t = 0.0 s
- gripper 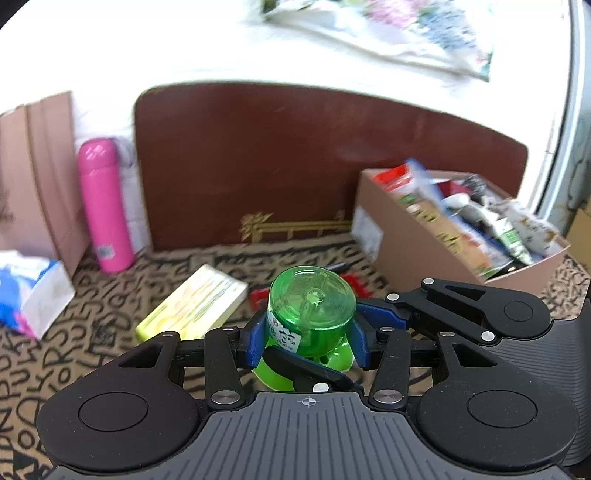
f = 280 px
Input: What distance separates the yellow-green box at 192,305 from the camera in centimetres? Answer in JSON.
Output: {"estimate_cm": 28.0}
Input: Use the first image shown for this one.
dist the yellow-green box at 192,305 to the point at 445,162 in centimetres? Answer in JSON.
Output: {"estimate_cm": 50.0}
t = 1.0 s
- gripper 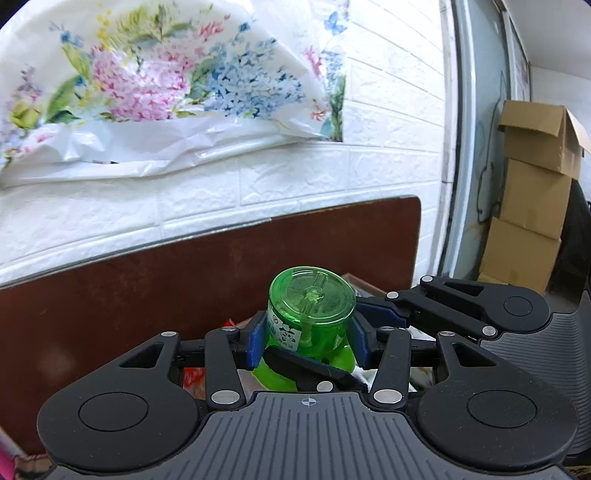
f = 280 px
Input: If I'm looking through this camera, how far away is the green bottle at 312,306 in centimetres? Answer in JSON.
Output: {"estimate_cm": 12.2}
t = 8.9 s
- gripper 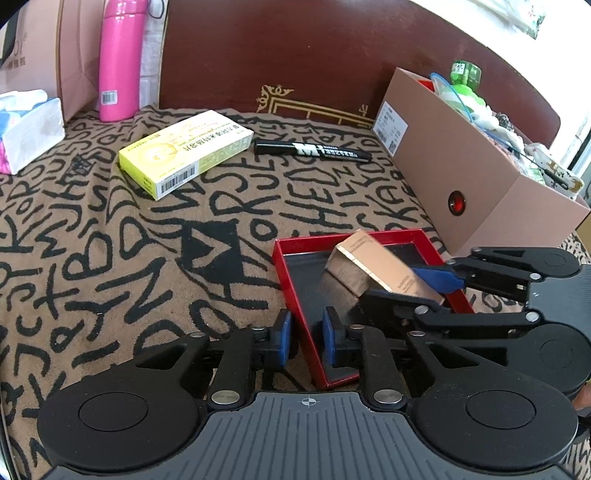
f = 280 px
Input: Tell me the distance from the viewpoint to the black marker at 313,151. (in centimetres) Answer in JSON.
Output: {"estimate_cm": 29.5}
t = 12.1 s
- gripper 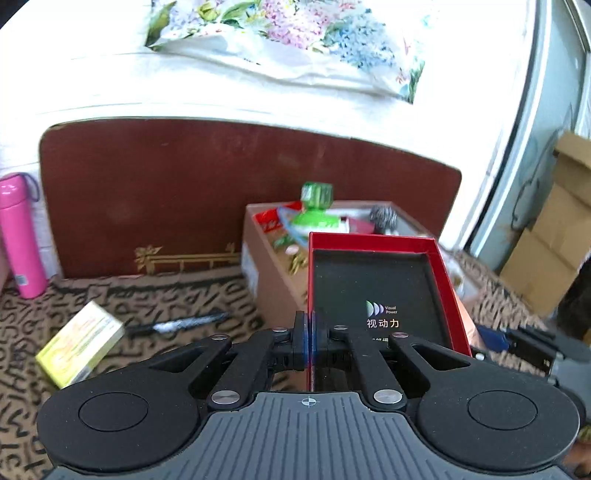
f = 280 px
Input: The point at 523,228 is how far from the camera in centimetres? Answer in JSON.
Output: {"estimate_cm": 107.7}
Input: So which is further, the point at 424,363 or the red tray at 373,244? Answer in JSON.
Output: {"estimate": "red tray at 373,244"}
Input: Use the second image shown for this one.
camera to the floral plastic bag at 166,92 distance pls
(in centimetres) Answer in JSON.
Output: {"estimate_cm": 20.0}
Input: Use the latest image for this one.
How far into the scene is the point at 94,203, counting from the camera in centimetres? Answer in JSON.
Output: {"estimate_cm": 32.3}
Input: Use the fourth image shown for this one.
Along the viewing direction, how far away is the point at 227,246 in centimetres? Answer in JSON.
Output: {"estimate_cm": 46.3}
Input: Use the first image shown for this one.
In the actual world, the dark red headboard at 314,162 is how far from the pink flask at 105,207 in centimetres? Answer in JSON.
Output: {"estimate_cm": 32.1}
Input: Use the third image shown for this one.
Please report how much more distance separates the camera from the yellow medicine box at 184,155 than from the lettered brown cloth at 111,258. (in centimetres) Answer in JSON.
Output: {"estimate_cm": 5.5}
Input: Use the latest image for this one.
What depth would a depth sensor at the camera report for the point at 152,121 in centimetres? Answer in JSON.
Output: {"estimate_cm": 30.5}
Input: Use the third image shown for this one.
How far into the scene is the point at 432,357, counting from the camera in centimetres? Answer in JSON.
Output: {"estimate_cm": 7.5}
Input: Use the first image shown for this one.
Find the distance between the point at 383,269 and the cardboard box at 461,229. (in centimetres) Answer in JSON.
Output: {"estimate_cm": 12.9}
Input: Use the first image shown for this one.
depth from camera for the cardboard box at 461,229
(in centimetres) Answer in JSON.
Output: {"estimate_cm": 32.1}
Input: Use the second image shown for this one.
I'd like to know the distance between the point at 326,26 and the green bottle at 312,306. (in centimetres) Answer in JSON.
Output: {"estimate_cm": 34.9}
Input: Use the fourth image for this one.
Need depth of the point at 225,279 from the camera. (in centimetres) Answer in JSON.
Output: {"estimate_cm": 43.7}
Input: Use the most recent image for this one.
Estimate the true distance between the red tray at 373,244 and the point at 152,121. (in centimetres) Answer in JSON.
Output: {"estimate_cm": 32.8}
